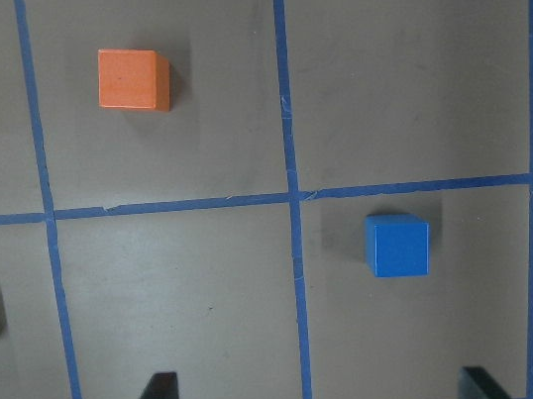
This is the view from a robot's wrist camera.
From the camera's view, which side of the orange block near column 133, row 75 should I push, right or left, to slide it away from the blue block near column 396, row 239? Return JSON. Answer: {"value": "right"}
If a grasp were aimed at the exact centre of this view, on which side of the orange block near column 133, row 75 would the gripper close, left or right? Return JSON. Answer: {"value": "right"}
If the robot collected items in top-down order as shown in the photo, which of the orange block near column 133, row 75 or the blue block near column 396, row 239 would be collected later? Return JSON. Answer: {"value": "the blue block"}
